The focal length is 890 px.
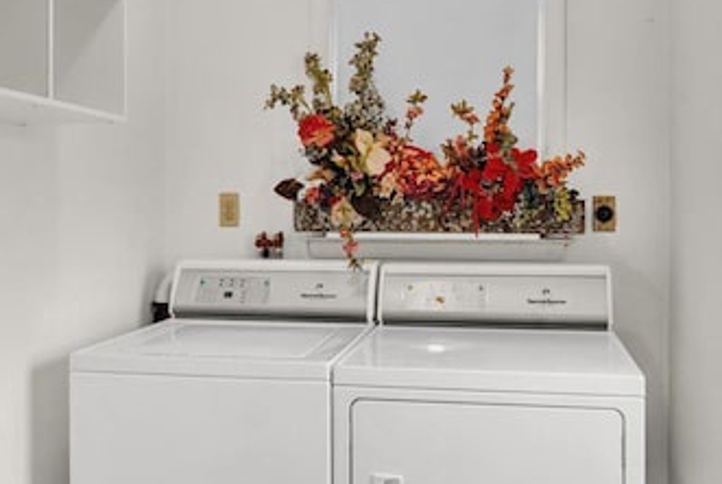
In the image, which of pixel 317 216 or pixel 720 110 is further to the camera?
pixel 317 216

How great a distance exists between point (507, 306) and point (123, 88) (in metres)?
1.26

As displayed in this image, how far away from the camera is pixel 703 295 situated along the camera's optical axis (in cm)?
224

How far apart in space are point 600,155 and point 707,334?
2.58ft

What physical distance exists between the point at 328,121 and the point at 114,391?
87cm

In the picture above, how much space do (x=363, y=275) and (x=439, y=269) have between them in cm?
23

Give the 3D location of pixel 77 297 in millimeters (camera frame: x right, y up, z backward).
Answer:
(-757, -148, -2325)

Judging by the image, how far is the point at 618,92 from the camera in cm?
279

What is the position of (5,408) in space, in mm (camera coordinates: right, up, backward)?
(-828, -388, -2018)

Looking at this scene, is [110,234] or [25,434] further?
[110,234]

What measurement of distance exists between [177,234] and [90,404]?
0.99m

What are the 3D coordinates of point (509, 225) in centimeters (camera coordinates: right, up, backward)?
(45, 5, -275)

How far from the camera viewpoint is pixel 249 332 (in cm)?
246

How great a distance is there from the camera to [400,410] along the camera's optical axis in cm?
195

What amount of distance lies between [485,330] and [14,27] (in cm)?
151

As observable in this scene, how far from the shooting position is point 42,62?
1642 mm

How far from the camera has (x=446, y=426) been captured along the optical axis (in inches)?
76.2

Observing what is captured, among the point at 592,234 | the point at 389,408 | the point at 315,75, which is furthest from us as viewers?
the point at 592,234

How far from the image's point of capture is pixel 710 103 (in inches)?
85.0

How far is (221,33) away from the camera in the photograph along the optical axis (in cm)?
296

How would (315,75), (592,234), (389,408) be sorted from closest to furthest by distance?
(389,408) < (315,75) < (592,234)

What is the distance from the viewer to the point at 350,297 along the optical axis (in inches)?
104

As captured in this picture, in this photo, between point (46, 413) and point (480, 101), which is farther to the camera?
point (480, 101)
